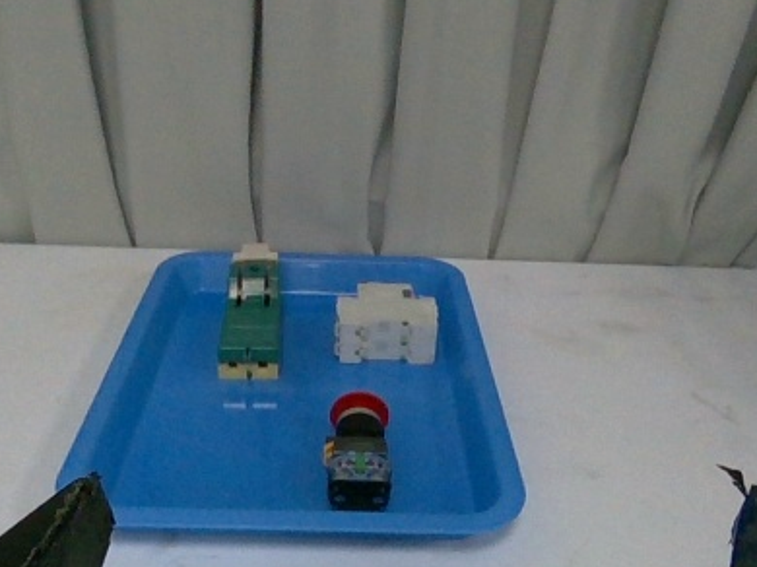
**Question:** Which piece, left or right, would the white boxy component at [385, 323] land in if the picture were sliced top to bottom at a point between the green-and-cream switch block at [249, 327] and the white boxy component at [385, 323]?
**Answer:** right

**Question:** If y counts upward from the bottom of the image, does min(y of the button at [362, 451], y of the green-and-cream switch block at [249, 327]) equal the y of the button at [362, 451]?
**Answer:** yes

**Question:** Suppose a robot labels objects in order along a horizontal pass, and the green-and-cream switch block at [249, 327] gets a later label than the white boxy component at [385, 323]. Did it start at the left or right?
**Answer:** right

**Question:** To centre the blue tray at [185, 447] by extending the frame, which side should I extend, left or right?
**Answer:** left

